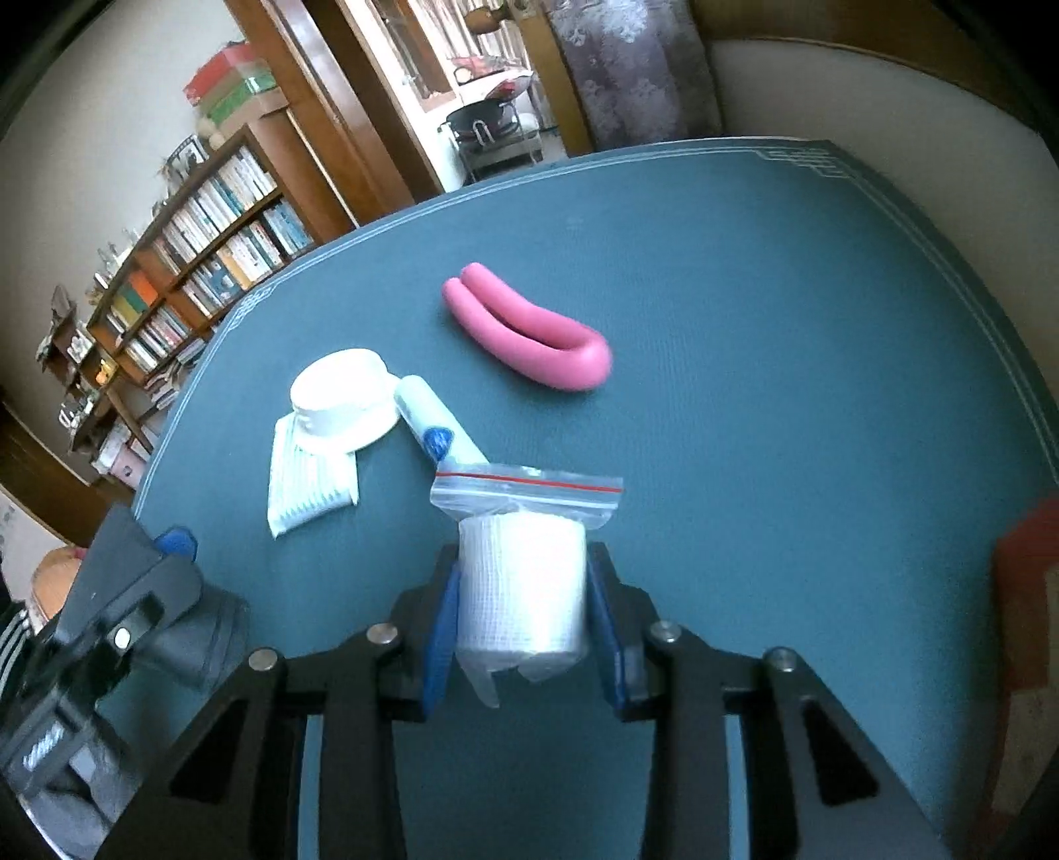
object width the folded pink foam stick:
1.2 inches
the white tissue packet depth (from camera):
6.7 inches
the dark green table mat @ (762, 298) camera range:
6.1 inches
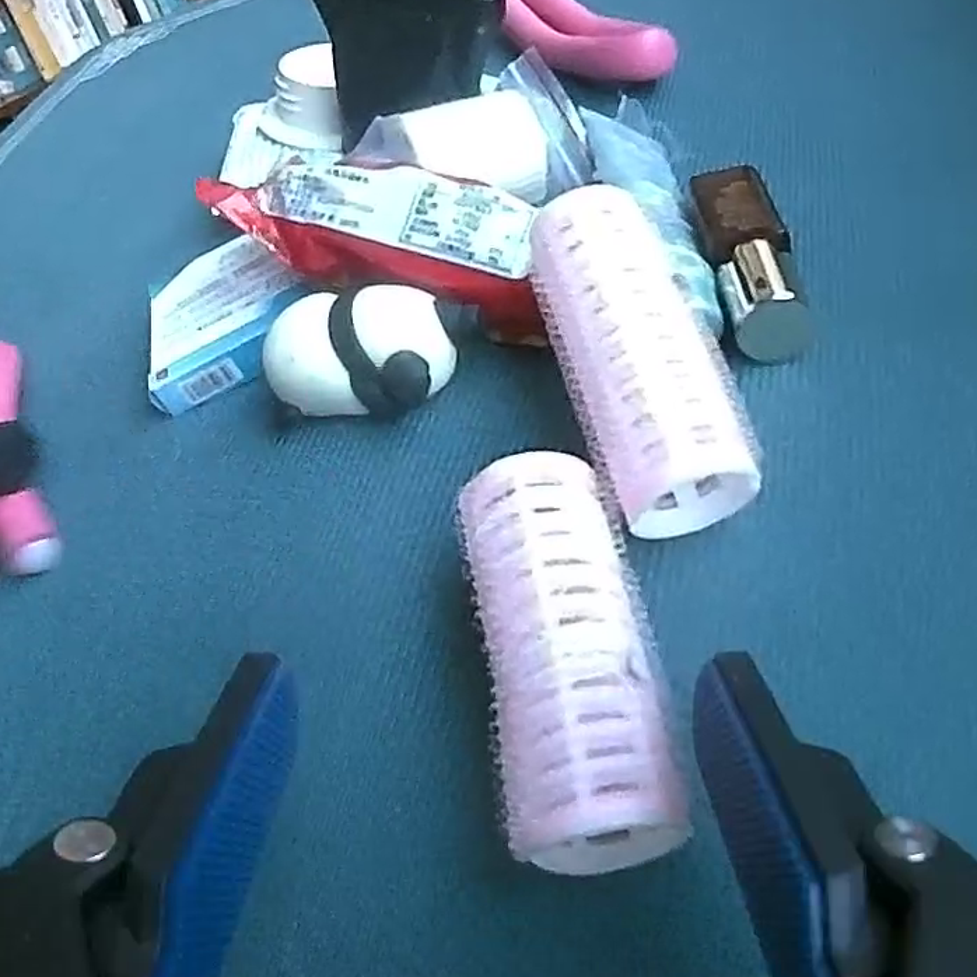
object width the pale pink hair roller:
1.0 inches
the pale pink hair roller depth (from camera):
4.8 inches
